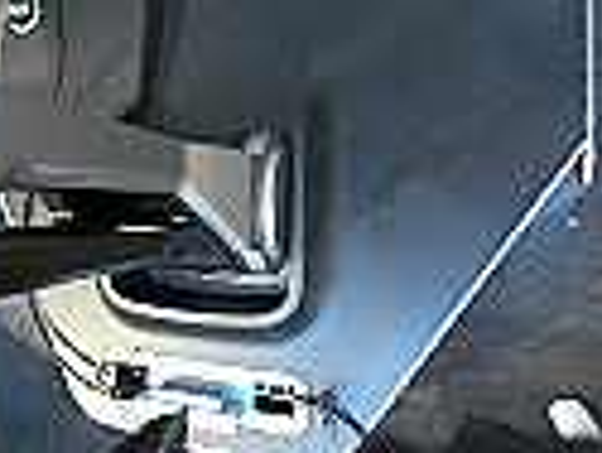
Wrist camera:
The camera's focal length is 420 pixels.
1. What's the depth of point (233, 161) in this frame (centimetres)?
30.0 centimetres.
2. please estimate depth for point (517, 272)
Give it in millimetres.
661 millimetres.
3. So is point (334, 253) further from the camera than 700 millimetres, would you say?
No.
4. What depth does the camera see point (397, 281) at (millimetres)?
393 millimetres.
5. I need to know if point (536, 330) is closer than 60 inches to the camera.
Yes.
